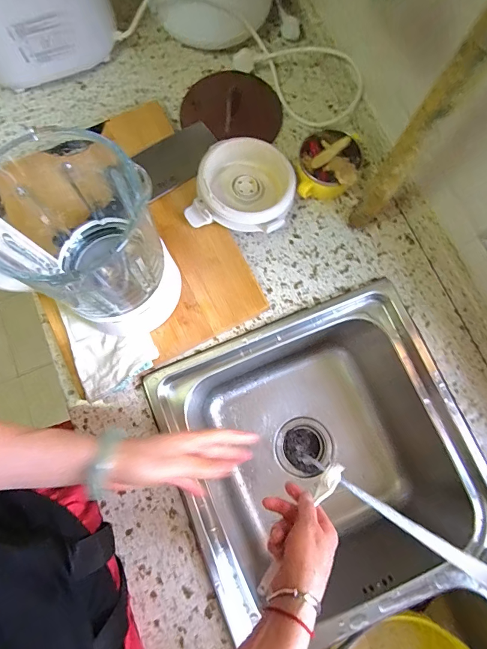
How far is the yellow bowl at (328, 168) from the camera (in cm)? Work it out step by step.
Endpoints: (326, 129), (326, 200)
Real size ≈ 11.0 cm
Apparent size = 200 − 129 = 71 px
Focal length ≈ 360 px
Distance from the camera = focal length × real size / apparent size = 360 × 11.0 / 71 = 55.8 cm
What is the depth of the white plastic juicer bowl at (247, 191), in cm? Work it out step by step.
Endpoints: (196, 185), (296, 185)
Real size ≈ 15.2 cm
Apparent size = 296 − 196 = 100 px
Distance from the camera = focal length × real size / apparent size = 360 × 15.2 / 100 = 54.7 cm
